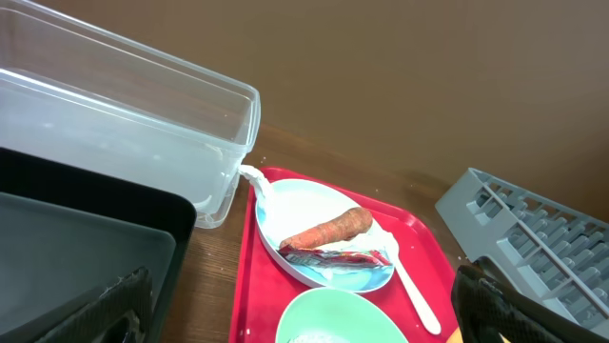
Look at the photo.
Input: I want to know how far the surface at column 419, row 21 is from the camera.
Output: It's 52.2 cm away.
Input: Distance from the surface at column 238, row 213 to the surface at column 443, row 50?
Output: Best guess: 46.1 cm.
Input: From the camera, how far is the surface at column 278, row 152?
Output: Its depth is about 53.0 cm.
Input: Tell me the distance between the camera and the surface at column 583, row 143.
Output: The camera is 66.7 cm from the surface at column 583, row 143.
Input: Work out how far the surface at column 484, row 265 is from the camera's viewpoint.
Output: 47.6 cm, roughly.
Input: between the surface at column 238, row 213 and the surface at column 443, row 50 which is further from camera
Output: The surface at column 443, row 50 is the farther one.
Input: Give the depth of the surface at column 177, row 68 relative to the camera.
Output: 40.0 cm.
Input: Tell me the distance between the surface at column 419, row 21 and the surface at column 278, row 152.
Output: Roughly 32.8 cm.
